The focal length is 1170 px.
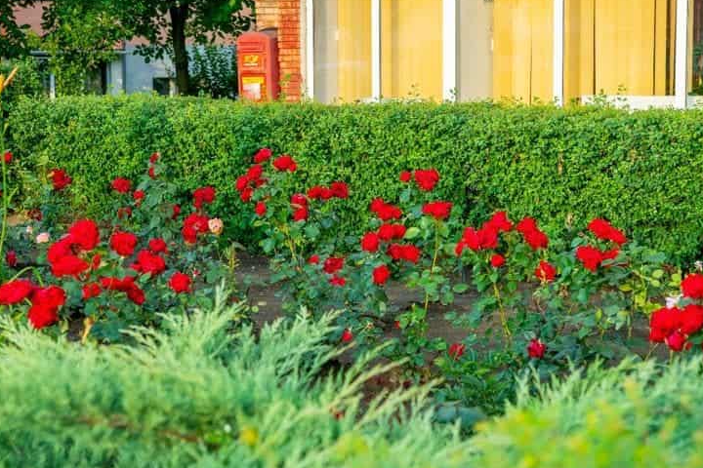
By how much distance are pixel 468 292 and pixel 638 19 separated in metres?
3.96

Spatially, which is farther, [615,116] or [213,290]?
[615,116]

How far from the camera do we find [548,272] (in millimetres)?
4209

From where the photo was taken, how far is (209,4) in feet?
60.0

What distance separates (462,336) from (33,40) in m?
9.62

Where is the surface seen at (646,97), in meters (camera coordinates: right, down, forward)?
(2.38, -1.10, 9.47)

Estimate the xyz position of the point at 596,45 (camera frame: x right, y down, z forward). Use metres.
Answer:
(2.03, -1.57, 9.71)

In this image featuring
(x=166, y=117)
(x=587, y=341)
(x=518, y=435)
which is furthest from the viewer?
(x=166, y=117)

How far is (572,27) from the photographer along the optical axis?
976 cm

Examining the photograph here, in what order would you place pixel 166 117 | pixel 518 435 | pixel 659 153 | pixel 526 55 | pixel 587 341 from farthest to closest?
pixel 526 55 → pixel 166 117 → pixel 659 153 → pixel 587 341 → pixel 518 435

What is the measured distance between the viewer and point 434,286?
4451 millimetres

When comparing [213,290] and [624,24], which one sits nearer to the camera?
[213,290]

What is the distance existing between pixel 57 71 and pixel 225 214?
516cm

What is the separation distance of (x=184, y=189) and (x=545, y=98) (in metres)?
3.44

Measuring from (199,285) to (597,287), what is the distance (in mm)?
2080

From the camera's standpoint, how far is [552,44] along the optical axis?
9.87 m

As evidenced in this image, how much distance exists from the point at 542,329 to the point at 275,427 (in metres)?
2.04

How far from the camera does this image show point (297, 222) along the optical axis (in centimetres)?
536

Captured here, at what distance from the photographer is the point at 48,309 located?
11.6 feet

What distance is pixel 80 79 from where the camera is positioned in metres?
12.6

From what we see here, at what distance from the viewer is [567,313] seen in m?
4.60

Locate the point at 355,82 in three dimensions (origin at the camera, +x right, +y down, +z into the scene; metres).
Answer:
(0.04, -1.41, 10.84)
